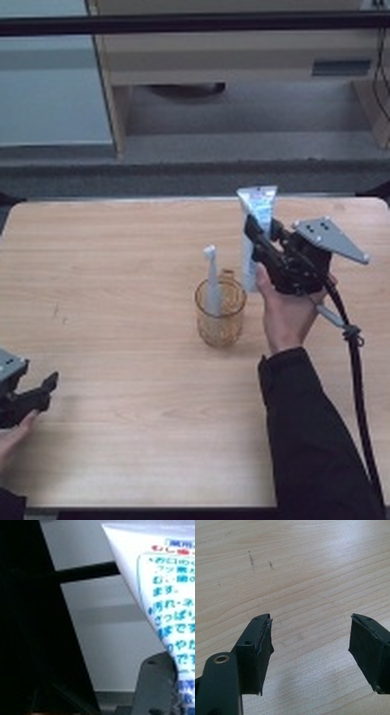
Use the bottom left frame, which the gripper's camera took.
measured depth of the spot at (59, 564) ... 1.82 meters
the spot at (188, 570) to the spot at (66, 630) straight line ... 1.52 meters
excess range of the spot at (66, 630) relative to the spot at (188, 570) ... 1.51 meters
